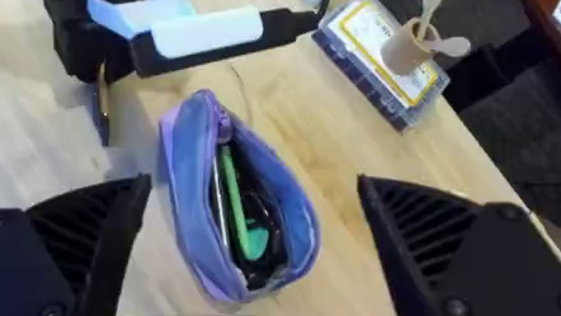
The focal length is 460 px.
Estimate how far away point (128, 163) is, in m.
0.480
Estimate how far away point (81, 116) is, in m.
0.478
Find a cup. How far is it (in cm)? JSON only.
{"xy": [404, 51], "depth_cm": 63.2}
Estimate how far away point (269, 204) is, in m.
0.478
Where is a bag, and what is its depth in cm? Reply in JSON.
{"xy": [201, 130], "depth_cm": 43.1}
